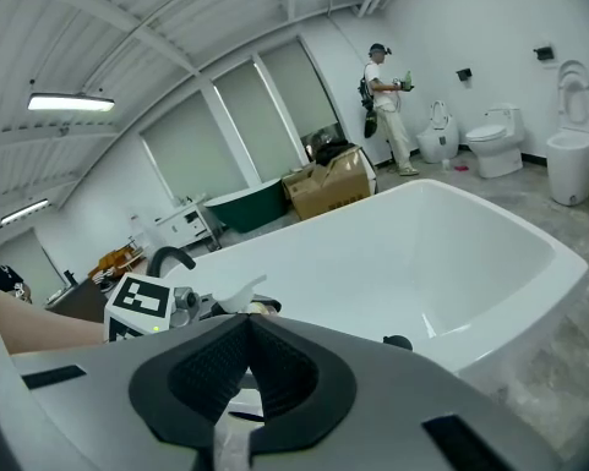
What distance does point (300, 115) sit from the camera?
267.5 cm

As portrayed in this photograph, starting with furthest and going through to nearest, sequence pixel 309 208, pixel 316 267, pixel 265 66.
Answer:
pixel 265 66
pixel 309 208
pixel 316 267

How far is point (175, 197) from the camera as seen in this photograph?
2.990 metres

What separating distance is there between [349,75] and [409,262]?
2966 millimetres

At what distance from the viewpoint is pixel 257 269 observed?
0.985m

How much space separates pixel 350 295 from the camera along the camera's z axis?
96.5 centimetres

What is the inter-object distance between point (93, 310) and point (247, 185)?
2.775m

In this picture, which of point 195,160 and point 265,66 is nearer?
point 265,66

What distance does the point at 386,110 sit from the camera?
208.8cm

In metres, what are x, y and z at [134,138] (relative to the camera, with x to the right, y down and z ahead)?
(-2.880, -1.781, 2.339)

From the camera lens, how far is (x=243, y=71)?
224.6 centimetres

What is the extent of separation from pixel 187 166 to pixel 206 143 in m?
0.548

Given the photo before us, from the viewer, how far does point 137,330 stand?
11.6cm

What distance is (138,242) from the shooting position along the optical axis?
286.7 cm

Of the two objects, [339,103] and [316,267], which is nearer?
[316,267]

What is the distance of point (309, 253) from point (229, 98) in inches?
115.99

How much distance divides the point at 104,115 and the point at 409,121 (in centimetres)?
490.8

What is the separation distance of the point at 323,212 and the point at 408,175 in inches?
56.97

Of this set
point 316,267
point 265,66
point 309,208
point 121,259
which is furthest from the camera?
point 121,259

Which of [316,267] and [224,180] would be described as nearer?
[316,267]

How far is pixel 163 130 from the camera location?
2.455 metres

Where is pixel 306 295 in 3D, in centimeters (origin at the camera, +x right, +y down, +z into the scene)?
(7.1, 32.6, 100.5)

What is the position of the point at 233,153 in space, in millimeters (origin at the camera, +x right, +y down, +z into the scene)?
(-984, -1367, 2776)
